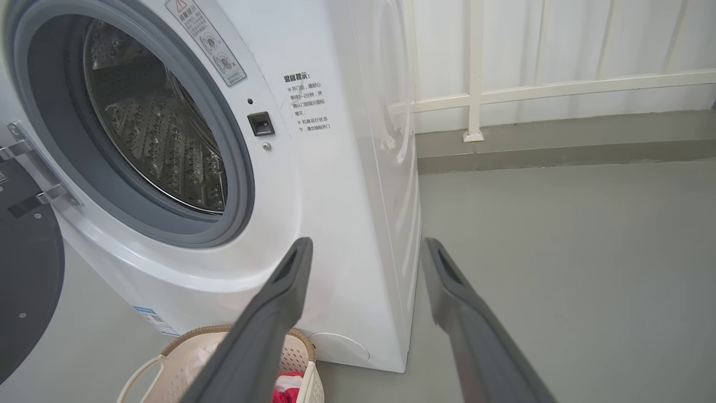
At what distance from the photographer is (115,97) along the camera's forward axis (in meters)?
0.460

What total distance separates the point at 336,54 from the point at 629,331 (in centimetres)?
64.8

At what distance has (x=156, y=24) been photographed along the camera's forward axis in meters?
0.239

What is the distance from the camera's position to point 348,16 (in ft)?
0.724

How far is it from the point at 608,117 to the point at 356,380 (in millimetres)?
1236

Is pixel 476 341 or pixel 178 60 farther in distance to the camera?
pixel 178 60

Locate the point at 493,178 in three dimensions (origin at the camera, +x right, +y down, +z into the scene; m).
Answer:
(0.470, -0.077, 0.946)

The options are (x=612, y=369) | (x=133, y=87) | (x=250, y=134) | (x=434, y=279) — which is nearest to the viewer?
(x=434, y=279)

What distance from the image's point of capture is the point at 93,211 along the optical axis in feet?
1.432

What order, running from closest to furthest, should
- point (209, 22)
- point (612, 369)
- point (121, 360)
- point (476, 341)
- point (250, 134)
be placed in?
point (476, 341)
point (209, 22)
point (250, 134)
point (612, 369)
point (121, 360)

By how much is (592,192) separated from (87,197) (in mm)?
1167

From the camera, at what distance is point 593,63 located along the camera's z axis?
879 mm

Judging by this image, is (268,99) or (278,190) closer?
(268,99)

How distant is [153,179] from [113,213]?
0.300 ft

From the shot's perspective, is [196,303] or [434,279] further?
[196,303]

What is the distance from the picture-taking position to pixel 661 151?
2.707 ft

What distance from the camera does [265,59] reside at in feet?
0.712

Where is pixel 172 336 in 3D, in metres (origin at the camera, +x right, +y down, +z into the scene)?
(-0.454, 0.332, 0.660)

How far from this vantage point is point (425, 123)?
1126 millimetres

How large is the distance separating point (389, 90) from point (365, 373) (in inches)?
18.99

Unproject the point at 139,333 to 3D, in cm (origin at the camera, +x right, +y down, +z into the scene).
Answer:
(-57.0, 34.4, 69.5)

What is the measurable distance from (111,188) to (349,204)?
40.1 cm

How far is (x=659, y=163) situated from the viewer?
2.670 feet
